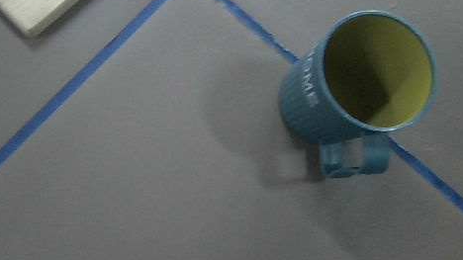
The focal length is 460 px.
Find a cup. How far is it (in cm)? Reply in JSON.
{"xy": [368, 60], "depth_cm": 37.4}
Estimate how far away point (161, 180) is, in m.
0.370
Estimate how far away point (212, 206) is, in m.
0.368
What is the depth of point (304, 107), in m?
0.342
